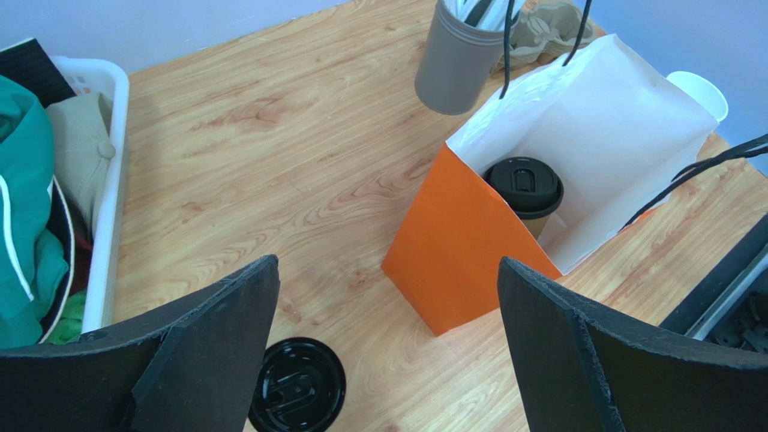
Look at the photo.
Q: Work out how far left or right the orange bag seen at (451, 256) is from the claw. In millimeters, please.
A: right: 52 mm
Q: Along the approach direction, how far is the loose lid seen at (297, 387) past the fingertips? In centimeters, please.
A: 3.0 cm
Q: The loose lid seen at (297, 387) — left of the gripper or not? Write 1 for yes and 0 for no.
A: 1
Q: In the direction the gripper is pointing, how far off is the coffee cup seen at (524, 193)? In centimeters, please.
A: 20.3 cm
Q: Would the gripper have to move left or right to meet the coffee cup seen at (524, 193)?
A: right
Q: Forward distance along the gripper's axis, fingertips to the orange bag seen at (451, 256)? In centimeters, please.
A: 10.5 cm
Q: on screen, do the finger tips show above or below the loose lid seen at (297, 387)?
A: above
